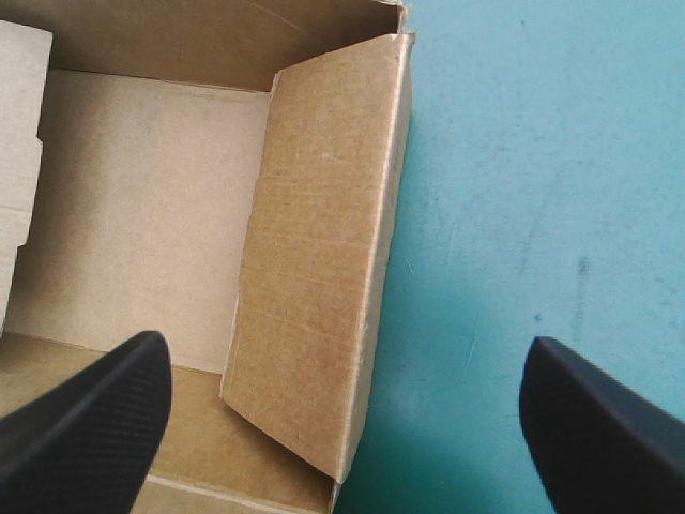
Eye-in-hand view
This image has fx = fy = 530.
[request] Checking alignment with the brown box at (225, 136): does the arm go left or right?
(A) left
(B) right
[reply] (A) left
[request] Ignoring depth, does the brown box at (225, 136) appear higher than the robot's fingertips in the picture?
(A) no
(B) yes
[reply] (B) yes
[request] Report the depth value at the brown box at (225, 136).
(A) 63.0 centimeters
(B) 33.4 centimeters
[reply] (B) 33.4 centimeters
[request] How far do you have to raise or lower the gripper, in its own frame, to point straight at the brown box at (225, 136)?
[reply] Up by 1.2 centimeters.
